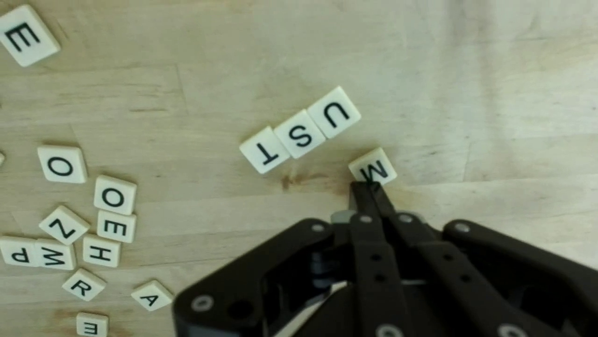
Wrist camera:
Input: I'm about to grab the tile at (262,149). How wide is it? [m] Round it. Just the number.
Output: 0.02
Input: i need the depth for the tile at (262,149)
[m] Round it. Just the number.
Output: 0.16
